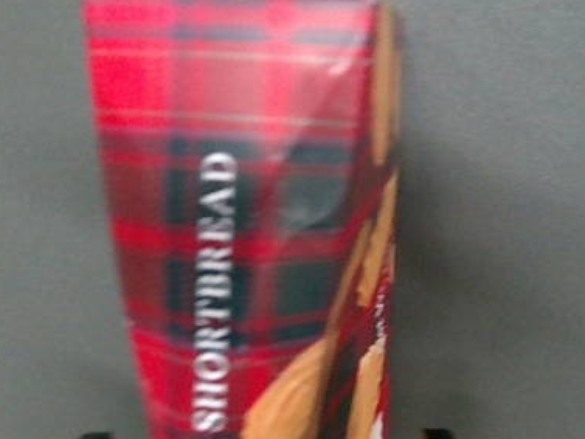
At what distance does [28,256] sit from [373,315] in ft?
0.421

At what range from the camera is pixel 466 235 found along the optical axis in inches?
7.46

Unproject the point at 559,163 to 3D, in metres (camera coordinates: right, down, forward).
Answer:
(0.080, -0.017, 0.180)

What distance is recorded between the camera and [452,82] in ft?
0.589

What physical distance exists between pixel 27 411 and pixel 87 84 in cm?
13.0

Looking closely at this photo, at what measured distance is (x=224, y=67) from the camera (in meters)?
0.088

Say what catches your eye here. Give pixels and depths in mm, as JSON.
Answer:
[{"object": "red cookie box", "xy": [242, 210], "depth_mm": 92}]

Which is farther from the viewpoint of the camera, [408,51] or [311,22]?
[408,51]

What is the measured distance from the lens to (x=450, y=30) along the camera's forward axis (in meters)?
0.176

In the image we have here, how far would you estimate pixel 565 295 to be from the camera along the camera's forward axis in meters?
0.189

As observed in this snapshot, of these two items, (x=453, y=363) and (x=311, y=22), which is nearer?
(x=311, y=22)

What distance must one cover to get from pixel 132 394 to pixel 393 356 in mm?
99

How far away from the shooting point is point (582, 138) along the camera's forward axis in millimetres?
177

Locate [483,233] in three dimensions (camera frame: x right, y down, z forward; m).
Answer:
(0.060, 0.005, 0.188)

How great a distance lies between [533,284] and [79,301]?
157 mm

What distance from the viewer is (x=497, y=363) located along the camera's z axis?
19.8 cm

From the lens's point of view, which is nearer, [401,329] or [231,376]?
[231,376]

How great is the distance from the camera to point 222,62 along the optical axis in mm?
88
